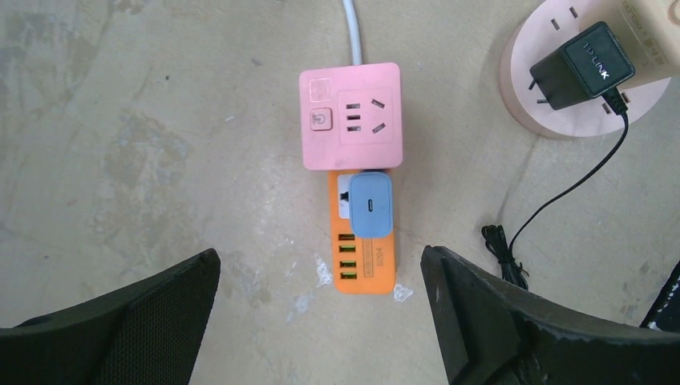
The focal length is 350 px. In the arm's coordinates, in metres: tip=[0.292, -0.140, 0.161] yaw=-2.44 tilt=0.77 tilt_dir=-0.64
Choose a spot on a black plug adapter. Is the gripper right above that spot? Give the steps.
Black plug adapter: pixel (586, 67)
Where the gripper would land: (356, 221)
Gap right in the picture ≈ 0.126 m
Gap up in the picture ≈ 0.091 m
Picture right, in the arm's axes = (cos(yaw), sin(yaw)) = (cos(-2.44), sin(-2.44)) = (-0.764, -0.645)
Picture up, in the arm's axes = (-sin(yaw), cos(yaw)) = (0.645, -0.764)
Move = gap right × picture right + gap up × picture up = 0.126 × (-0.764, -0.645) + 0.091 × (0.645, -0.764) = (-0.038, -0.151) m
New position = tip + move = (0.292, -0.140) + (-0.038, -0.151) = (0.254, -0.291) m
Distance to move = √((-0.038)² + (-0.151)²) = 0.156 m
Lined up (within 0.02 m)? 0.156 ≥ 0.02, so no
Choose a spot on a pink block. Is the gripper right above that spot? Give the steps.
Pink block: pixel (358, 143)
Where the gripper would land: (356, 221)
Gap right in the picture ≈ 0.004 m
Gap up in the picture ≈ 0.049 m
Picture right, in the arm's axes = (cos(yaw), sin(yaw)) = (cos(-2.44), sin(-2.44)) = (-0.764, -0.645)
Picture up, in the arm's axes = (-sin(yaw), cos(yaw)) = (0.645, -0.764)
Move = gap right × picture right + gap up × picture up = 0.004 × (-0.764, -0.645) + 0.049 × (0.645, -0.764) = (0.029, -0.040) m
New position = tip + move = (0.292, -0.140) + (0.029, -0.040) = (0.321, -0.180) m
Distance to move = √(0.029² + (-0.040)²) = 0.049 m
Lined up (within 0.02 m)? 0.049 ≥ 0.02, so no
